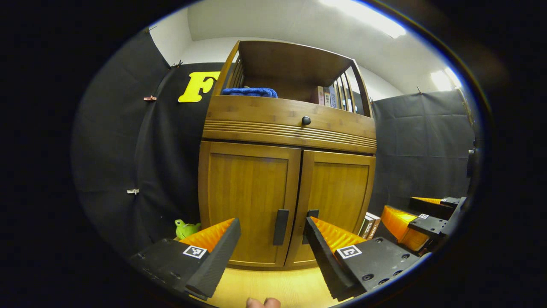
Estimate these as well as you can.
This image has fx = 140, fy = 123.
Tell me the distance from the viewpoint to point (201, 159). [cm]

33.4 centimeters

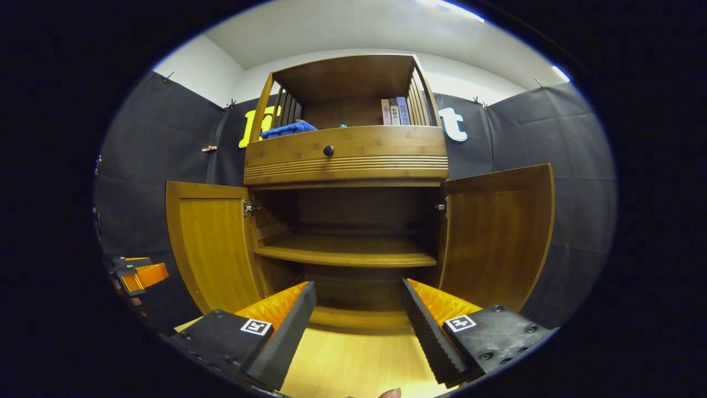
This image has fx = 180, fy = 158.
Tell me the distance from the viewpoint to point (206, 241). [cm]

27.9 centimeters

